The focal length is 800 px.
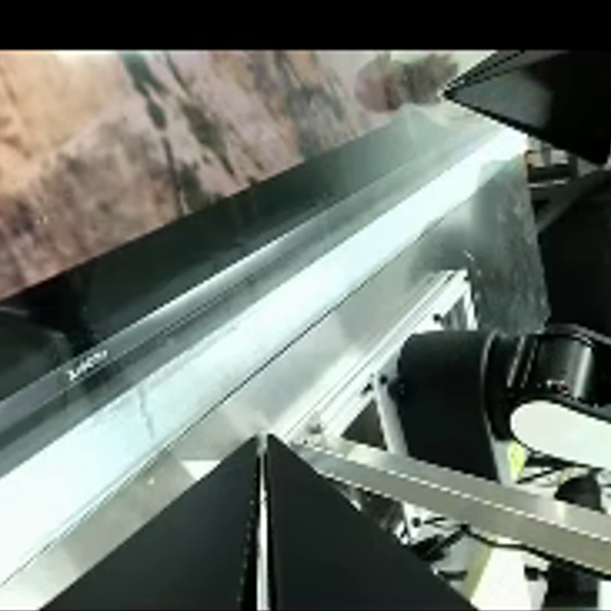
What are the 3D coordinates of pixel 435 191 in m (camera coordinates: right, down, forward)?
(0.127, -0.111, 0.800)

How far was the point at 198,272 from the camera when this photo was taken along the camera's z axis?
18.57 inches

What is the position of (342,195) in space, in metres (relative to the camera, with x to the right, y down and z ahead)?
(0.029, -0.087, 0.638)

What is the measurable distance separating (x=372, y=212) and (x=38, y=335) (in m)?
0.38

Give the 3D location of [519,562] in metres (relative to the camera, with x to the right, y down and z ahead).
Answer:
(0.217, 0.262, 0.818)

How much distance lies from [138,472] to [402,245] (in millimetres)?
381

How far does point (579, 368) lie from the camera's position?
56.8cm

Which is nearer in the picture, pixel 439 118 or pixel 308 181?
pixel 308 181

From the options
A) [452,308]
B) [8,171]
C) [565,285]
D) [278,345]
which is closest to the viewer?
[8,171]

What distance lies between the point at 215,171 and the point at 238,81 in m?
0.07

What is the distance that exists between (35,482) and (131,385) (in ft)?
0.26

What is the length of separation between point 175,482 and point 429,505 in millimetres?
140

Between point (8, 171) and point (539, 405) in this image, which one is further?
point (539, 405)

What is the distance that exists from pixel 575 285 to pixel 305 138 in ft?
3.62

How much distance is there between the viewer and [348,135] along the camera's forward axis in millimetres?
655

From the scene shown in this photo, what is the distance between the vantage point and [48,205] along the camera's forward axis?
376 mm

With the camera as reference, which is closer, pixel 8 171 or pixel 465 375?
pixel 8 171

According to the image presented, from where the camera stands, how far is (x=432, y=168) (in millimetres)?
803

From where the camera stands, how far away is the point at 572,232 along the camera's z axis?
157.1 cm

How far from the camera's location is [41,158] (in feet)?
1.23

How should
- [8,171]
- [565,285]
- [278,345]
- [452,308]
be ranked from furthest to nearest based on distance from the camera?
[565,285] → [452,308] → [278,345] → [8,171]

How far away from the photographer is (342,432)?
56.8 centimetres

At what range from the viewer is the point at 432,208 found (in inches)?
31.20
